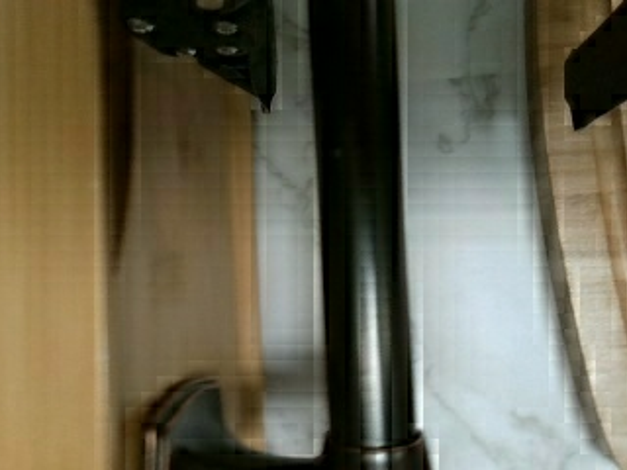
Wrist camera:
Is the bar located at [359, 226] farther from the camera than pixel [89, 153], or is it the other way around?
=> the bar located at [359, 226]
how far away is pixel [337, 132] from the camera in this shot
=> 5.7 inches
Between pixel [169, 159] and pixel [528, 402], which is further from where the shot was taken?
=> pixel [528, 402]
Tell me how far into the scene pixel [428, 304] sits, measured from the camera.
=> 9.1 inches
